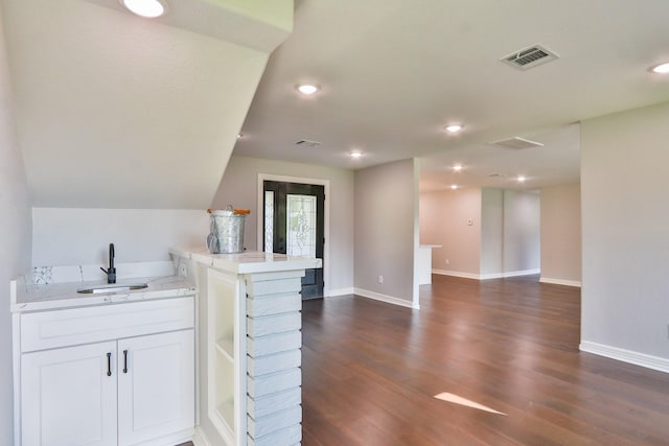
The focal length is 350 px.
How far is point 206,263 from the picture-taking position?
1.80 meters

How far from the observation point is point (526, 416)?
2377 mm

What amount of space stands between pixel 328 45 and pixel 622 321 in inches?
142

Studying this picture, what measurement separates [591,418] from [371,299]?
159 inches

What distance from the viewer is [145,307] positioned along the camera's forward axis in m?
1.96

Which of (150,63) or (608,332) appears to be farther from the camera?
(608,332)

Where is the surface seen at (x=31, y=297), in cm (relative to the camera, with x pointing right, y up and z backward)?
(-157, -38, -183)

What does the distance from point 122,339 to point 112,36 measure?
4.90 ft

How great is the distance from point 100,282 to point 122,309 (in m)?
0.67

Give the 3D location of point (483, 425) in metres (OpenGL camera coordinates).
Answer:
(0.95, -1.30, -2.26)

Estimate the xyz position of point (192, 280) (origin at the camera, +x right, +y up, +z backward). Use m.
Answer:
(-0.88, -0.36, -2.21)

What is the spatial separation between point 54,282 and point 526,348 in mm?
4235

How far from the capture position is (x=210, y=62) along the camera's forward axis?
1.72m

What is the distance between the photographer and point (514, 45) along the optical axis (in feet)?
6.97

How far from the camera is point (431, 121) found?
11.9ft

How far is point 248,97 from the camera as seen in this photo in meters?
1.97

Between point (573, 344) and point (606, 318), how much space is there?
582 millimetres

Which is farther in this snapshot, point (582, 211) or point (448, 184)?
point (448, 184)

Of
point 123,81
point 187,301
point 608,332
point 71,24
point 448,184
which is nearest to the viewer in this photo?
point 71,24

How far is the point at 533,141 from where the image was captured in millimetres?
4434

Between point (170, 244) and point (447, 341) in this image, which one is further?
point (447, 341)

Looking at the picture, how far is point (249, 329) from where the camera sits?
1502 mm

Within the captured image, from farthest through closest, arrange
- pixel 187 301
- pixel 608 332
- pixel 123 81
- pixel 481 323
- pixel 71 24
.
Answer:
1. pixel 481 323
2. pixel 608 332
3. pixel 187 301
4. pixel 123 81
5. pixel 71 24
